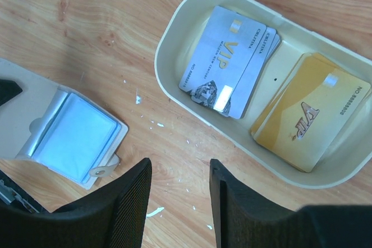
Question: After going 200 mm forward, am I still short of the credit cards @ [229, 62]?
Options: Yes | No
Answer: No

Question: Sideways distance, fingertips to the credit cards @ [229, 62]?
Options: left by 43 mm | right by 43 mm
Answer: right by 43 mm

